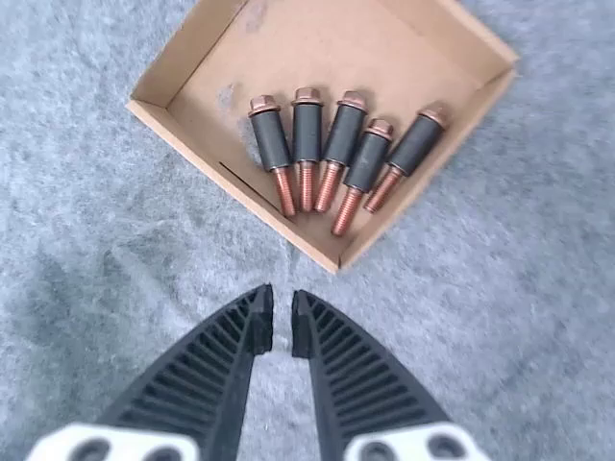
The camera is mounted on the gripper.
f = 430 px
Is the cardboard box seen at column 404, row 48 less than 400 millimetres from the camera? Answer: yep
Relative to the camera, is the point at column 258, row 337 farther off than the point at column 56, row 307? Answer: nope
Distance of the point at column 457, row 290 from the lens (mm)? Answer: 278 millimetres.
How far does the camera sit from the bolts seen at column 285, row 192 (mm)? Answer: 272 millimetres, roughly.
